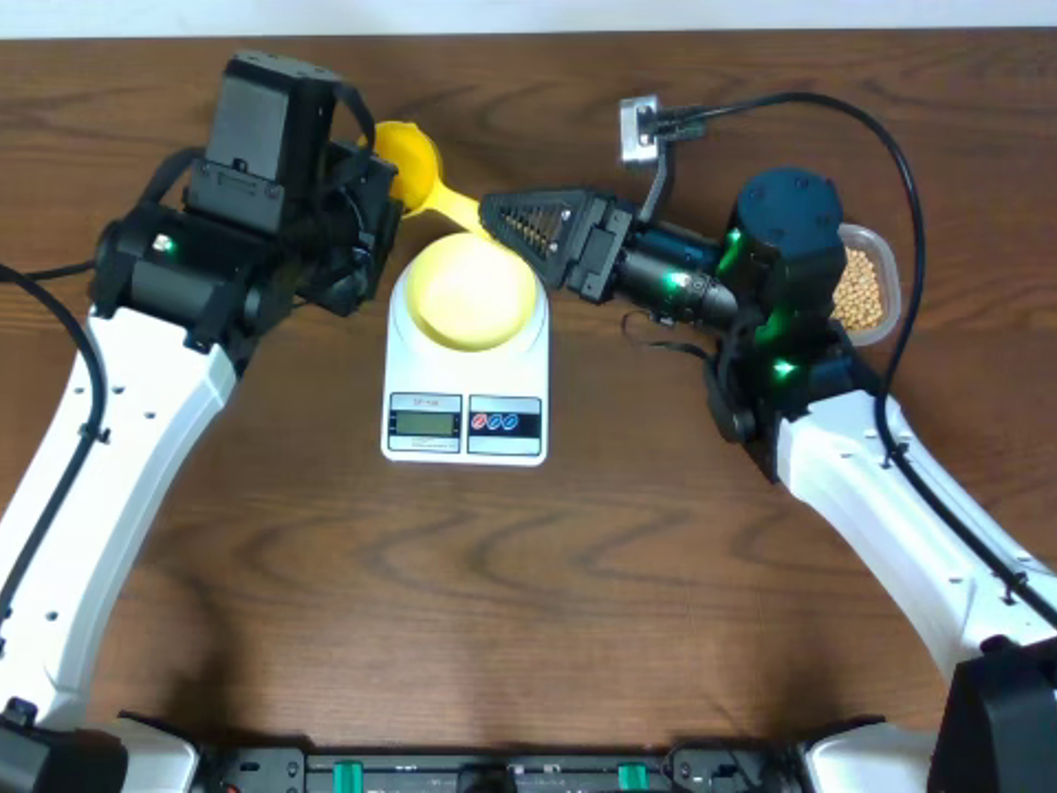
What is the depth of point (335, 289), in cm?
63.8
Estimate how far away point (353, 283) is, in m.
0.63
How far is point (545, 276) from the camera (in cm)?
64.7
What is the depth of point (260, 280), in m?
0.47
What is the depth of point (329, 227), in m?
0.58
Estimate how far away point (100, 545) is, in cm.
42.4
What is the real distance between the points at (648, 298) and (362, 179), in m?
0.20
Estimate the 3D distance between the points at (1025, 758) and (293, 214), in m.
0.42
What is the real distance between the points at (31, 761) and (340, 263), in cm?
32.7
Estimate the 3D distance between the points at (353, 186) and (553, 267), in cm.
13.8
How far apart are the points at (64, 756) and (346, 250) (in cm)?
32.1
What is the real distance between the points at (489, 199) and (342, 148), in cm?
11.4
